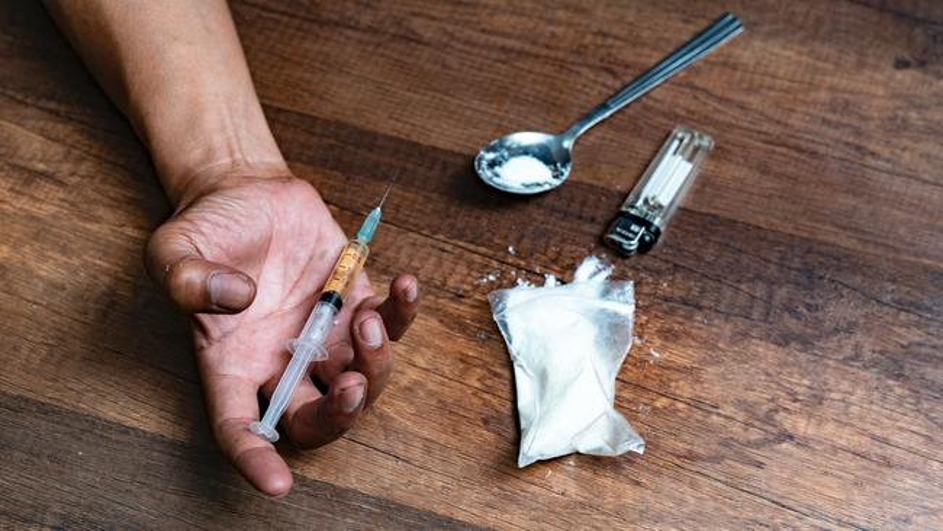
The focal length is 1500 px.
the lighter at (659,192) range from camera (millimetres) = 760
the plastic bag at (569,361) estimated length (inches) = 3.5
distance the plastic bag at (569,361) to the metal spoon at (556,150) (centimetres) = 13.8
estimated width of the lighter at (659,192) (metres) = 0.022
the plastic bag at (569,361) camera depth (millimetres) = 692
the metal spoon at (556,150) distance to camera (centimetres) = 78.2
